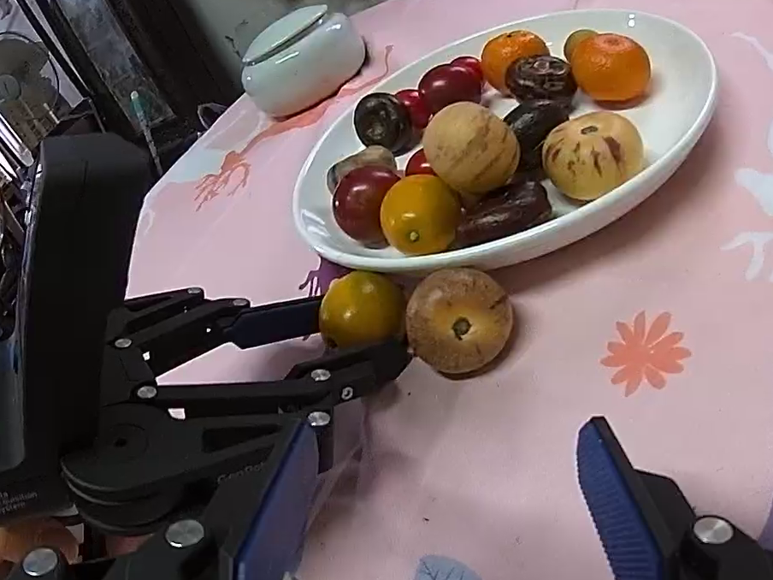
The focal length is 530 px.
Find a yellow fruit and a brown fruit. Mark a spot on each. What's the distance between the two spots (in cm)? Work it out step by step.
Yellow fruit: pixel (363, 305), depth ≈ 21.1 cm
Brown fruit: pixel (458, 317), depth ≈ 19.6 cm
Offset across the image ≈ 3.8 cm
Depth offset = 21.1 - 19.6 = 1.5 cm
Total distance = √(offset across the image² + depth offset²) = √(3.8² + 1.5²) = 4.1 cm
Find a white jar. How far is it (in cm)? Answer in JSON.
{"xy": [311, 50], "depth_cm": 47.3}
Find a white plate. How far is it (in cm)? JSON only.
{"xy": [672, 116], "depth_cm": 24.8}
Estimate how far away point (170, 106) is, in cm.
136.1
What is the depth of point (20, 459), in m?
0.100
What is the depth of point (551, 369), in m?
0.195
